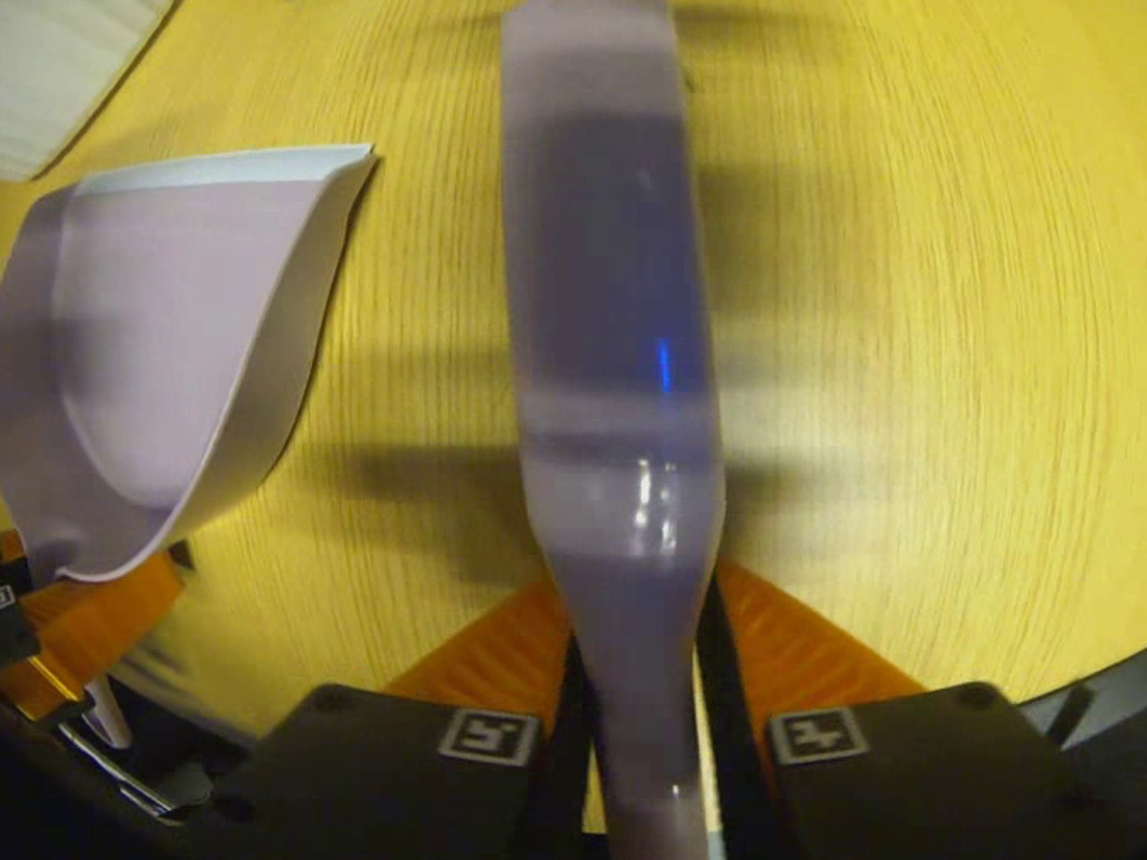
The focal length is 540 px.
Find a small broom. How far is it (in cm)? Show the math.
Pixel: (611, 301)
Edge pixels: (521, 471), (720, 452)
Apparent size = √((720 − 521)² + (471 − 452)²) = 200 px
Physical size ≈ 3.4 cm
Distance from the camera = focal length × physical size ÷ apparent size = 540 × 3.4 ÷ 200 = 9.2 cm
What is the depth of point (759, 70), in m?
0.130
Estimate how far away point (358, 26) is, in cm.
13.3
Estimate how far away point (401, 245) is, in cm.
13.4
